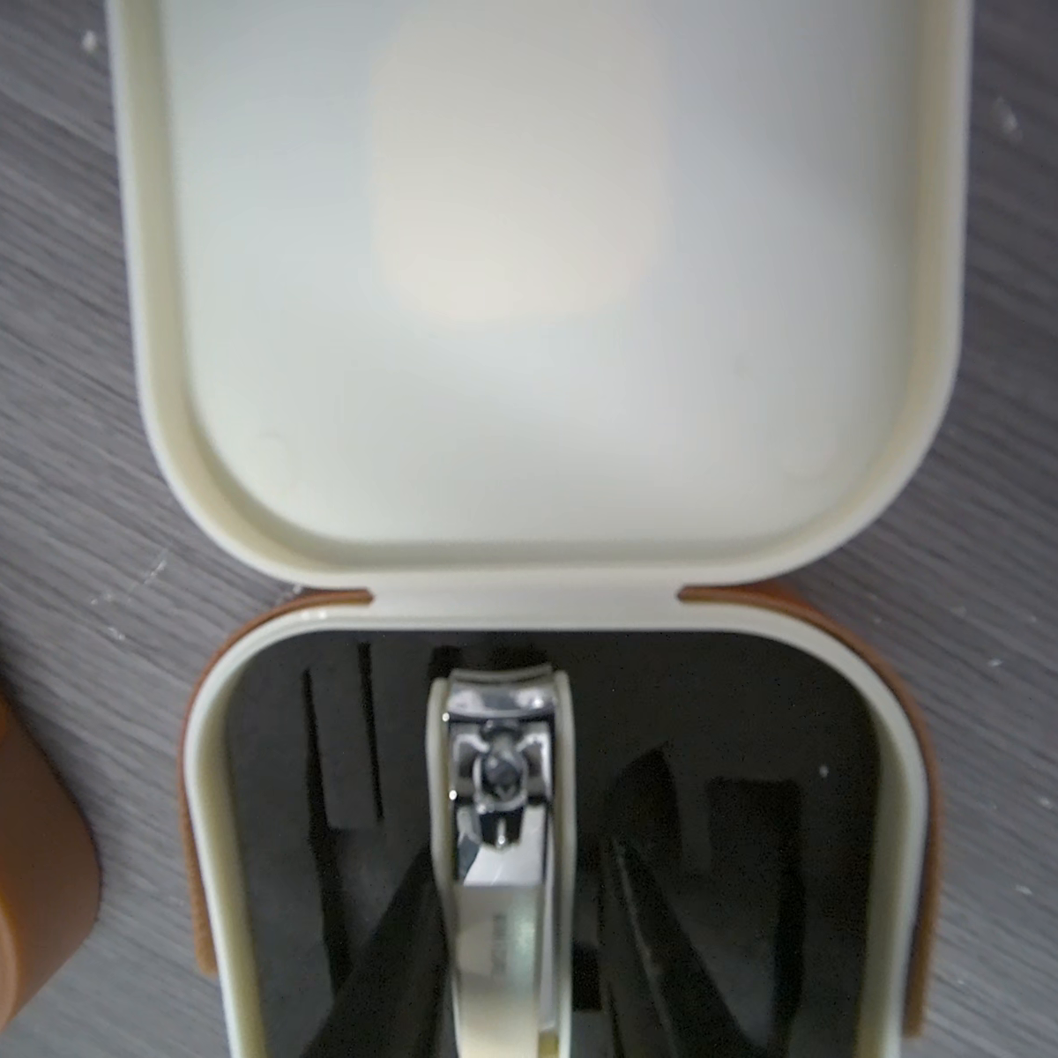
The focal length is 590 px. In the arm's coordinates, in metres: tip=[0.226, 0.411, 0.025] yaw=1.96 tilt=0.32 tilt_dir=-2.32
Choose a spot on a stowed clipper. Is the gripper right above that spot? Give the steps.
Stowed clipper: at (502, 787)
Going straight down, the gripper lands at: (553, 869)
Offset right in the picture ≈ -0.006 m
Offset up in the picture ≈ 0.020 m
Picture right, in the arm's axes = (cos(yaw), sin(yaw)) = (cos(1.96), sin(1.96)) = (-0.379, 0.925)
Picture up, in the arm's axes = (-sin(yaw), cos(yaw)) = (-0.925, -0.379)
Move = offset right × picture right + offset up × picture up = -0.006 × (-0.379, 0.925) + 0.020 × (-0.925, -0.379) = (-0.016, -0.013) m
New position = tip + move = (0.226, 0.411) + (-0.016, -0.013) = (0.210, 0.398) m
Length of the move = √((-0.016)² + (-0.013)²) = 0.021 m
Lined up (within 0.02 m)? 0.021 ≥ 0.02, so no
